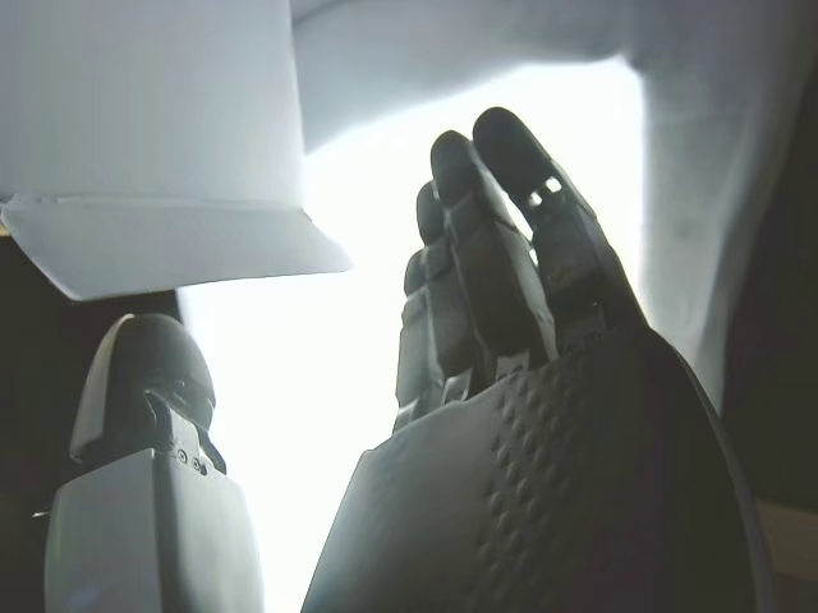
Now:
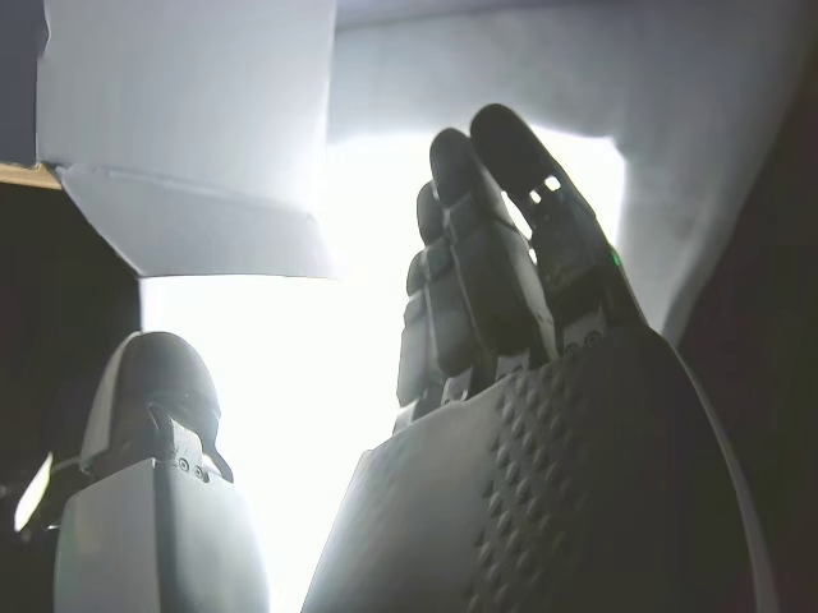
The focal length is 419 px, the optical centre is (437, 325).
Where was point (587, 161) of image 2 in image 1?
[596, 91]
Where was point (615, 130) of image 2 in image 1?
[624, 48]
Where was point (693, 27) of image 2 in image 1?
out of view
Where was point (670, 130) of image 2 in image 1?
[689, 33]
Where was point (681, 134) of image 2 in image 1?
[704, 34]
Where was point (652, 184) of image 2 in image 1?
[678, 101]
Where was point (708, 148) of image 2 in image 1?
[740, 43]
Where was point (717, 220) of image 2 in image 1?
[766, 127]
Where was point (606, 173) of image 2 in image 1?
[621, 99]
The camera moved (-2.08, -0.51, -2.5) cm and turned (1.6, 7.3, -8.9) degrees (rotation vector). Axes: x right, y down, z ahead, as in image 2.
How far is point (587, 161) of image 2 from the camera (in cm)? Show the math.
In image 1: (596, 91)
Lens distortion: small
Corrected for the turn = (596, 91) rotated by (-1.6, -7.3, 8.9) degrees = (567, 137)
Shift in y = 137 - 161 = -24 px
Pixels from centre = 137 - 325 = -188 px
Depth = (focal length * move down - pixels from centre * move ahead) / shift = (419 * (-0.51) - (-188) * (-2.5)) / (-24) = (-213.69 - 470) / (-24) = -683.69 / (-24) = 28.5 cm
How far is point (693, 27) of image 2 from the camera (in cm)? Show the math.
In image 1: out of view, so can't triangulate
Estimated depth: about 25.4 cm
